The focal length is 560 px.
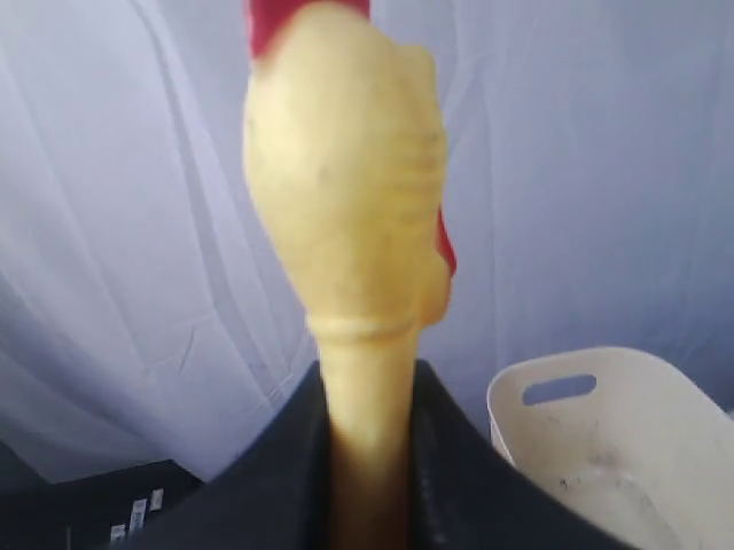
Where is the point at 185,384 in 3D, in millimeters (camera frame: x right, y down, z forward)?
(-208, 156, 653)

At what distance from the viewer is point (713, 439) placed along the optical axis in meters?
0.469

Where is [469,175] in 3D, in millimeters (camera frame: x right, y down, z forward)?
(108, -76, 584)

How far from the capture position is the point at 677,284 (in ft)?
2.305

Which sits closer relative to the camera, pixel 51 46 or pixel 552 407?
pixel 51 46

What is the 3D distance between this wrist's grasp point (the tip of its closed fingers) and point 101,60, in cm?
45.8

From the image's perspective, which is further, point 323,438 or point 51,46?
point 51,46

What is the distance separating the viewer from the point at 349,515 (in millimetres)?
94

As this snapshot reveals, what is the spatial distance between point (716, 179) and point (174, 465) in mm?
847

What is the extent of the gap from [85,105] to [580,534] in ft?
1.720

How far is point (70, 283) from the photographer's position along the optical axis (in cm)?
57.2

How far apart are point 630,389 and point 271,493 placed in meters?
0.551

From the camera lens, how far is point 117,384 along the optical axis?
2.150 feet

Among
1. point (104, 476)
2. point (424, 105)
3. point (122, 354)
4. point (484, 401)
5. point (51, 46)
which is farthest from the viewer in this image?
point (104, 476)

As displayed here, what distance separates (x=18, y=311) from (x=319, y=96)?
2.074ft

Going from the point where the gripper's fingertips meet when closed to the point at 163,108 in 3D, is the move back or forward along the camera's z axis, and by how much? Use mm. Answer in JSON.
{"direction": "forward", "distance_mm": 380}

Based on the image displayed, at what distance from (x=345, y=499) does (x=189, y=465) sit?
72.9cm

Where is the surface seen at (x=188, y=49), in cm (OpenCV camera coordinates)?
(-14.9, -16.8, 48.0)

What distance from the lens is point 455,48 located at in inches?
20.52

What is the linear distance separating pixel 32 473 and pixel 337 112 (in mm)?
964

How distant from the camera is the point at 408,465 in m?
0.096

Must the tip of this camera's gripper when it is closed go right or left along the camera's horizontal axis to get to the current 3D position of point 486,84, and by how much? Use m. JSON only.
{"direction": "right", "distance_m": 0.114}

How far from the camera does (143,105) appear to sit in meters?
0.496

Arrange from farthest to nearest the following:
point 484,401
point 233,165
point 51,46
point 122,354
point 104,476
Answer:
point 104,476, point 484,401, point 122,354, point 233,165, point 51,46

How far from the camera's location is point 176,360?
63.5cm

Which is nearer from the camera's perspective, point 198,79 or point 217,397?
point 198,79

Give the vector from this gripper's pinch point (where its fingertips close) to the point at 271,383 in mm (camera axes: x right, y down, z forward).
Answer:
(-113, 127, 550)
